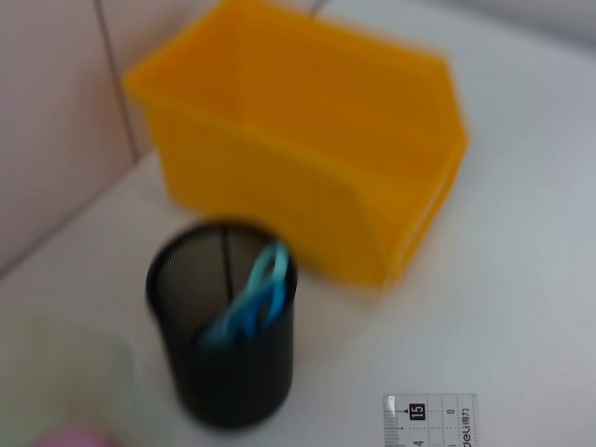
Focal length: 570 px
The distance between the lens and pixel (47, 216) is 0.458 m.
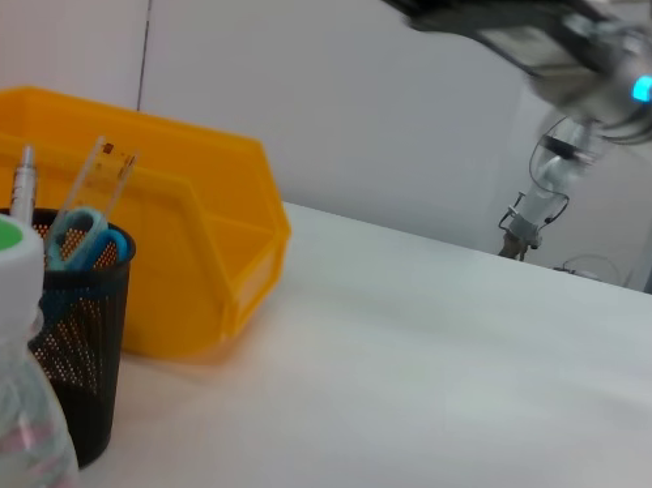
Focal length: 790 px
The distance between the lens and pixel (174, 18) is 0.854 m.
